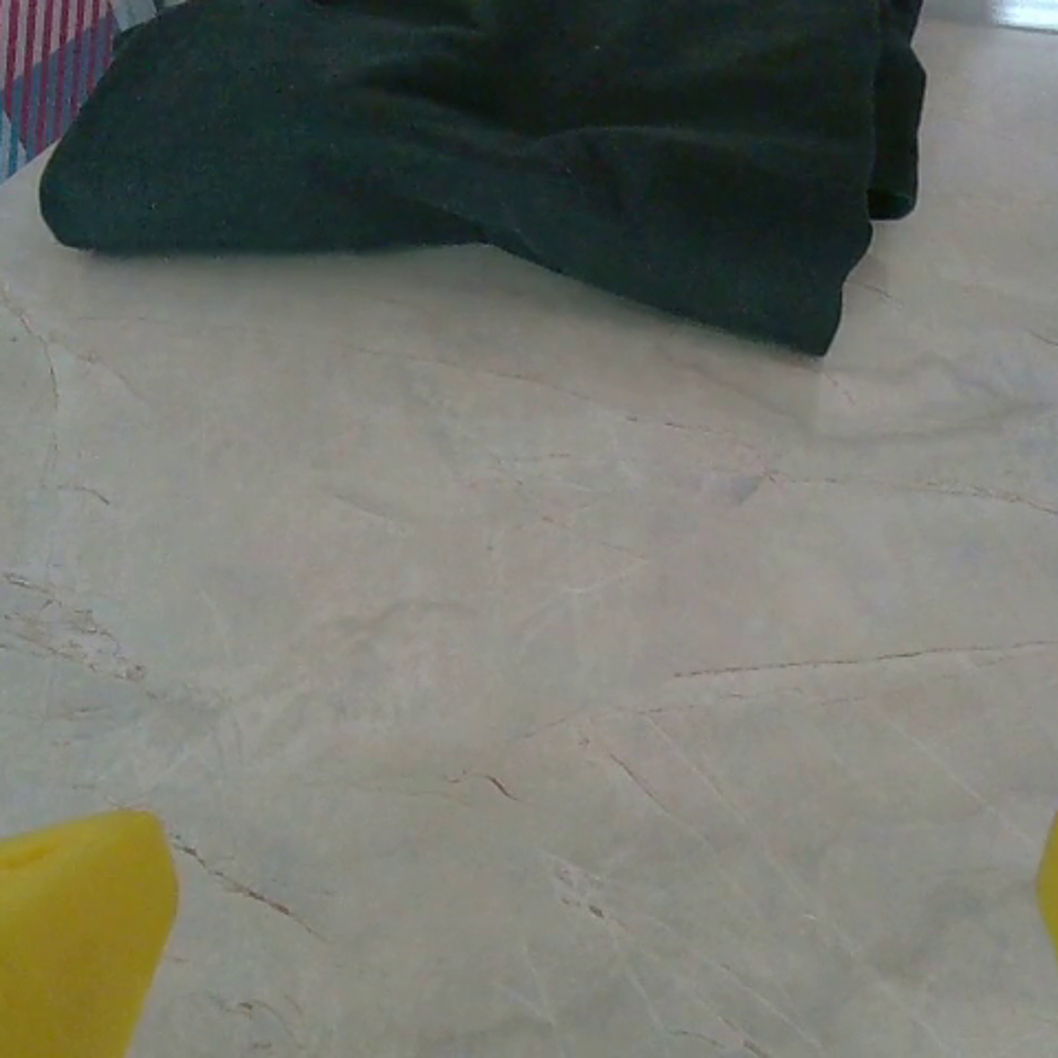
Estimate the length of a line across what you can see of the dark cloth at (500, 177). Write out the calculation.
Physical span ≈ 25.0 cm
Edge pixels: (42, 177), (915, 177)
Span in pixels = 915 − 42 = 873 px
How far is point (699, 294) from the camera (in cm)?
22.9
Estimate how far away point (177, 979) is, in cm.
13.6
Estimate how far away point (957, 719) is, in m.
0.165
